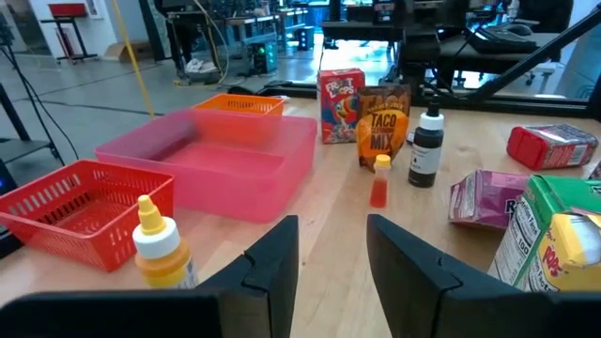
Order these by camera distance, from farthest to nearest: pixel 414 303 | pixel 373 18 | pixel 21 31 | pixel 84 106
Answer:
pixel 21 31 → pixel 84 106 → pixel 373 18 → pixel 414 303

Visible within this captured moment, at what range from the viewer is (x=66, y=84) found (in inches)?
172.41

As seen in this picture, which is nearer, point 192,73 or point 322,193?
point 322,193

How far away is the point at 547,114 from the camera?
62.1 centimetres

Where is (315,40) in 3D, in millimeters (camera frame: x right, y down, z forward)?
(223, -2429, 5611)

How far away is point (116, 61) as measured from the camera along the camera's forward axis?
552.6 centimetres

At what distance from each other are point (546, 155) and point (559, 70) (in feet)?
6.041

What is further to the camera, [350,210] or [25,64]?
[25,64]

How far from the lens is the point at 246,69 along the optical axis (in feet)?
15.485

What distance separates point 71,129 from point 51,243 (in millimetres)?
3282

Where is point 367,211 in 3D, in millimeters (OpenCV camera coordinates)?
(77, 47, 363)

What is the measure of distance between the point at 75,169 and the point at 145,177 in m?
0.099

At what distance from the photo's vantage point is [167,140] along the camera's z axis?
497 mm

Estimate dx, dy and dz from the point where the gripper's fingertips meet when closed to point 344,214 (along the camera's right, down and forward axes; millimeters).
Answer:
(39, 31, 252)

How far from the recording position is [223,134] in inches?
20.83

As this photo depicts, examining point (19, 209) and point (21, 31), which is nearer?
point (19, 209)

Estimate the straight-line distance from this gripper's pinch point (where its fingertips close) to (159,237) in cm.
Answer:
13.3

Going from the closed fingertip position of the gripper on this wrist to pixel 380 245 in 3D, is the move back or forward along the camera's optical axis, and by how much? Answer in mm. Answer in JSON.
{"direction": "back", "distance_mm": 20}

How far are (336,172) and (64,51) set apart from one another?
665.2cm

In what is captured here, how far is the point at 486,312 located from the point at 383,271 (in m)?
0.043

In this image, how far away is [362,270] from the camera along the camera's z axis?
0.285 metres

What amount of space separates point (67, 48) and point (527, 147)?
678.8 centimetres

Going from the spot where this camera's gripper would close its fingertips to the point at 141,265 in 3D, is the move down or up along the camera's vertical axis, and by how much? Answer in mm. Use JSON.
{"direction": "down", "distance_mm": 42}

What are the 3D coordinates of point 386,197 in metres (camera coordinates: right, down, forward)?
(0.102, 0.031, 0.370)

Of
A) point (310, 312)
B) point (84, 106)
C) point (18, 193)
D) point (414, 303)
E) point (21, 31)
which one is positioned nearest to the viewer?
point (414, 303)

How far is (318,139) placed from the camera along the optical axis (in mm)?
553

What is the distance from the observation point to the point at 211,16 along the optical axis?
13.989 feet
